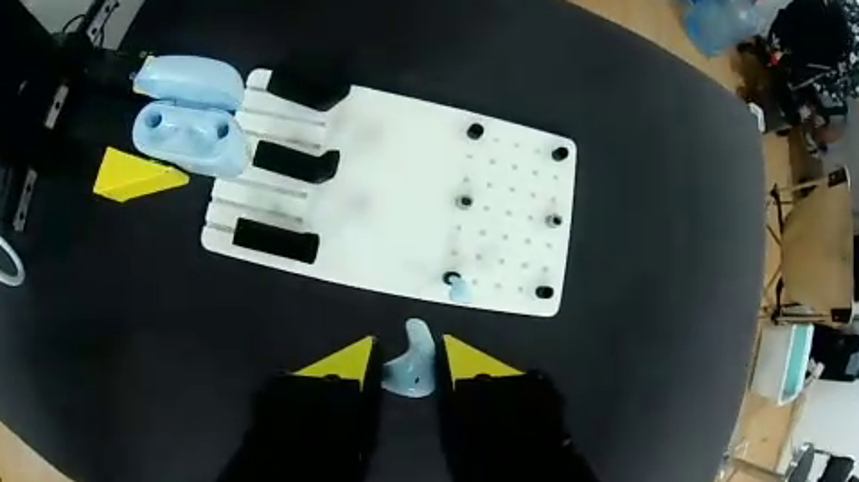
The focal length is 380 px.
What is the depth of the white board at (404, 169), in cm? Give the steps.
Real span: about 15.7 cm
Edge pixels: (376, 290), (420, 101)
Span in pixels = sqrt((420 - 376)^2 + (290 - 101)^2) = 194 px
Distance from the camera = focal length * real span / span in pixels = 380 * 15.7 / 194 = 30.8 cm
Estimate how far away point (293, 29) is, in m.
0.313
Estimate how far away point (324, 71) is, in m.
0.310
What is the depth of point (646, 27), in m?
1.342
